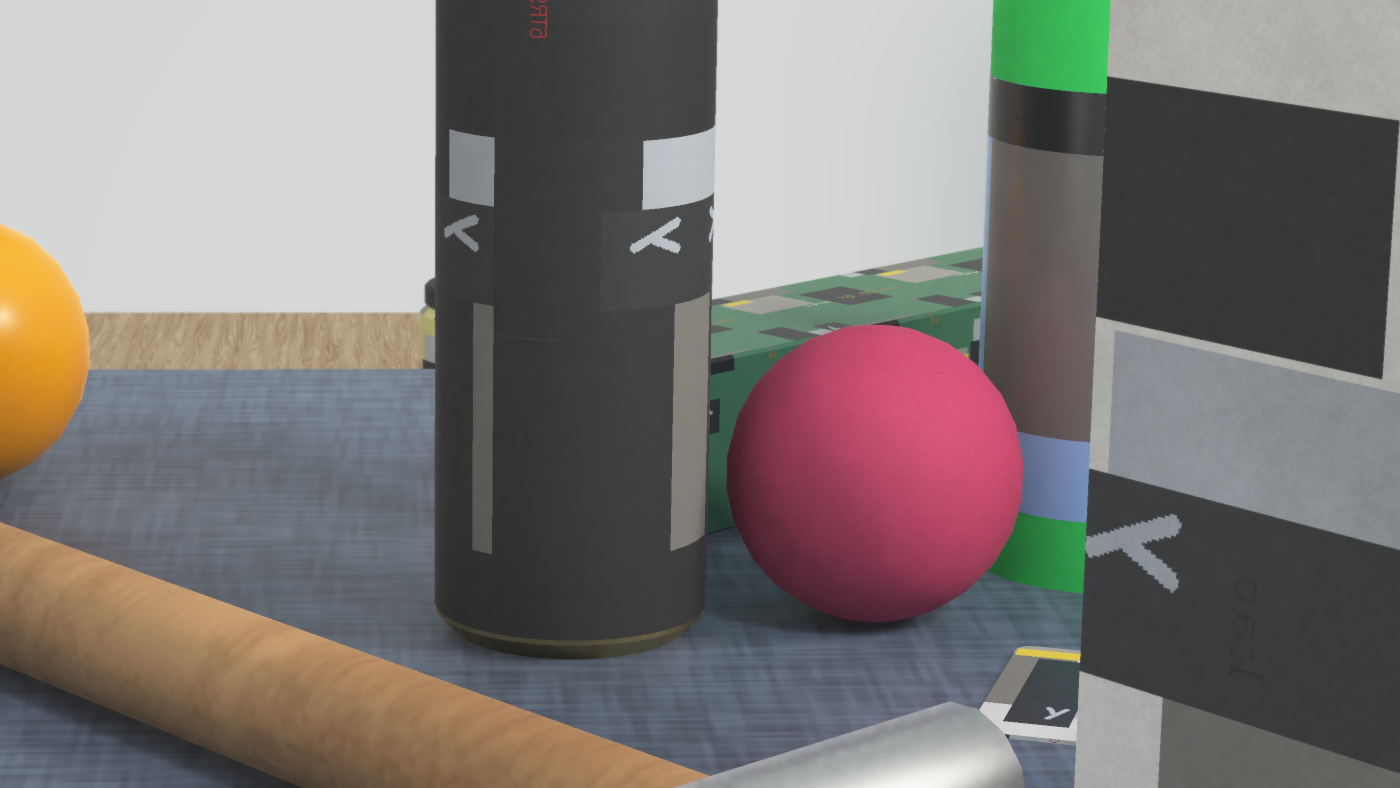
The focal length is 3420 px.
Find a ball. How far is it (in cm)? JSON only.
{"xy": [874, 473], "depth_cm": 64.6}
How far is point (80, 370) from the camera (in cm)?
75.9
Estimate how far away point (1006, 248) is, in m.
0.70
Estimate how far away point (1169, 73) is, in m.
0.40
